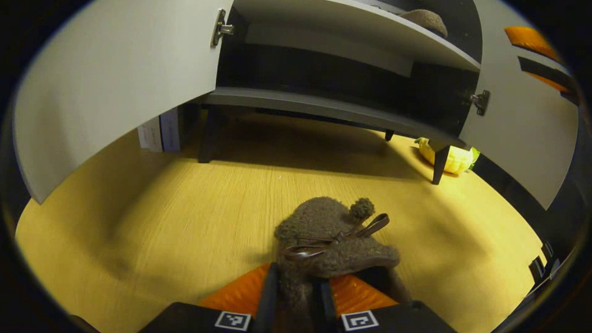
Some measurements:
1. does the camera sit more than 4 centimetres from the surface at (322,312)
yes
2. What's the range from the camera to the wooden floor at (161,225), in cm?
~17.0 centimetres
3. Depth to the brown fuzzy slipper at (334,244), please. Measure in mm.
~121 millimetres
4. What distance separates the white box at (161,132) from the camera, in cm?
~28.3 centimetres
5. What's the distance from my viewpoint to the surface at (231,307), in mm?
~72 millimetres
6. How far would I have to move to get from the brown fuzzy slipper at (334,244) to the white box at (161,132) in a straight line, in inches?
~13.1 inches
